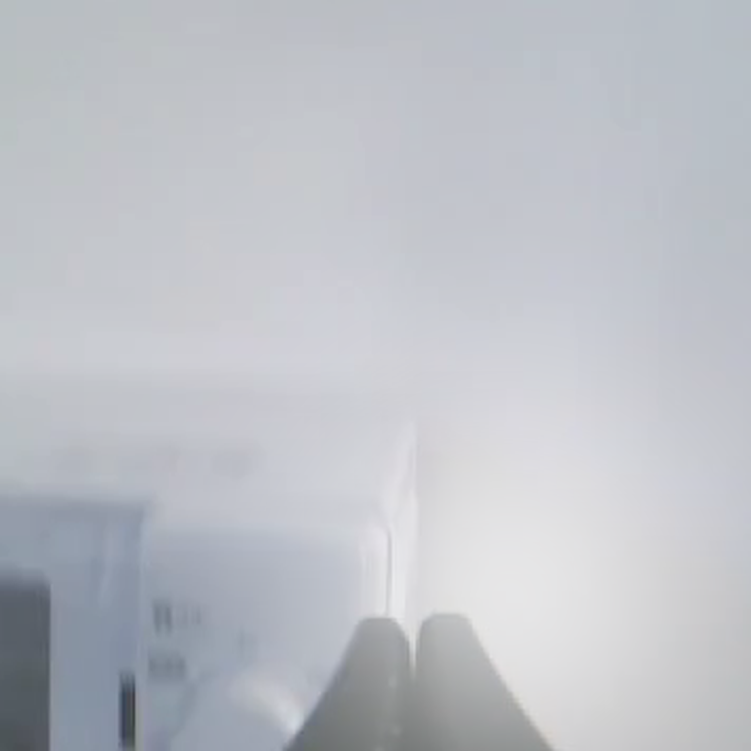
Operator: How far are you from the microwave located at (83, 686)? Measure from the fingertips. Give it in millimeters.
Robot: ~261 mm
